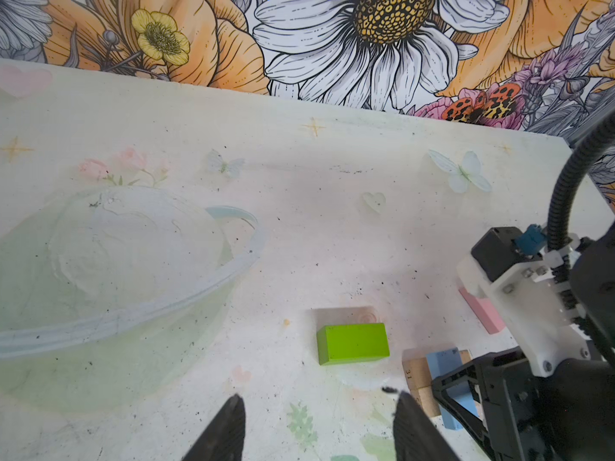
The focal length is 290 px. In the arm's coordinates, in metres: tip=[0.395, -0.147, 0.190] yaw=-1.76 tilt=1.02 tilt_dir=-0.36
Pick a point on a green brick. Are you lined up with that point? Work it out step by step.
Green brick: at (347, 344)
Spot straight below the gripper: (261, 425)
Offset right in the image ≈ 0.066 m
Offset up in the image ≈ 0.058 m
Image right, in the arm's axes = (cos(yaw), sin(yaw)) = (cos(-1.76), sin(-1.76)) = (-0.188, -0.982)
Image up, in the arm's axes = (-sin(yaw), cos(yaw)) = (0.982, -0.188)
Move = offset right × image right + offset up × image up = 0.066 × (-0.188, -0.982) + 0.058 × (0.982, -0.188) = (0.045, -0.076) m
New position = tip + move = (0.395, -0.147) + (0.045, -0.076) = (0.440, -0.223) m
Distance to move = √(0.045² + (-0.076)²) = 0.088 m
Lined up (within 0.02 m)? 0.088 ≥ 0.02, so no
